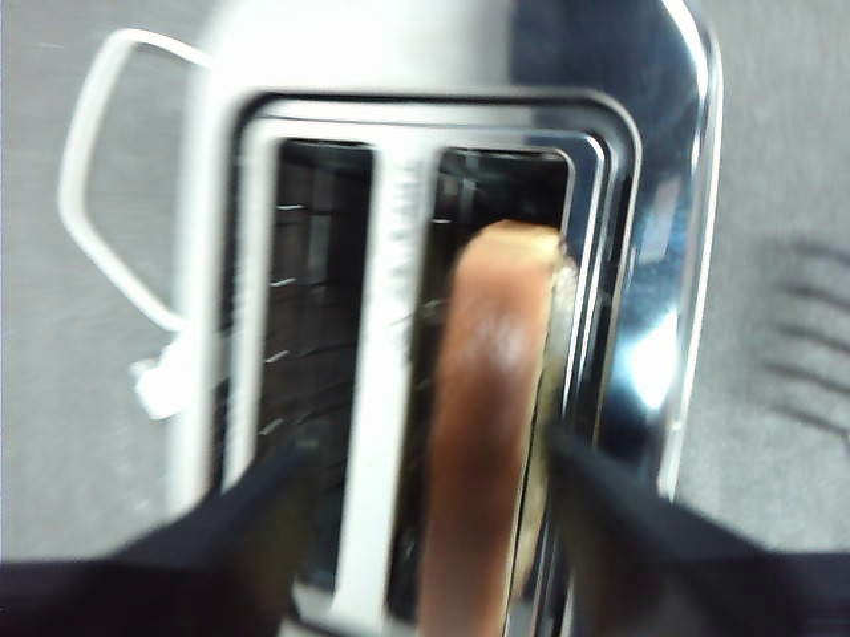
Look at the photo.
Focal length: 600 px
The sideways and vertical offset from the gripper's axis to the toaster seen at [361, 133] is 2.1cm to the left and 6.1cm up.
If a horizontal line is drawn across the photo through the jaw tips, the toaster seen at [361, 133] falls above it.
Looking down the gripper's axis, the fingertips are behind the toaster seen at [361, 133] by 6.8cm.
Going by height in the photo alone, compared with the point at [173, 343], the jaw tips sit lower.
